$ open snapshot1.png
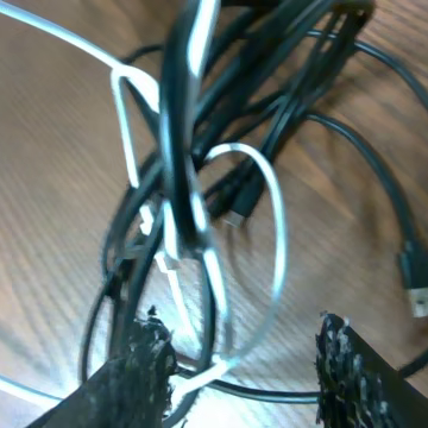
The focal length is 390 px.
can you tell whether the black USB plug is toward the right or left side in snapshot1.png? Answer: Right.
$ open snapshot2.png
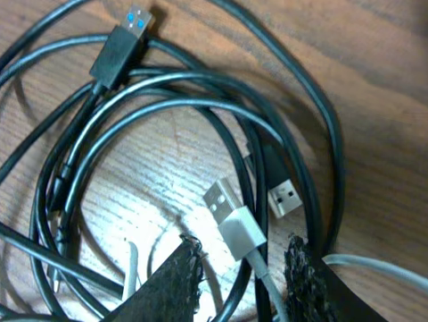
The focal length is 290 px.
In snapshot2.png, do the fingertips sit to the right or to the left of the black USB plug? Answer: Right.
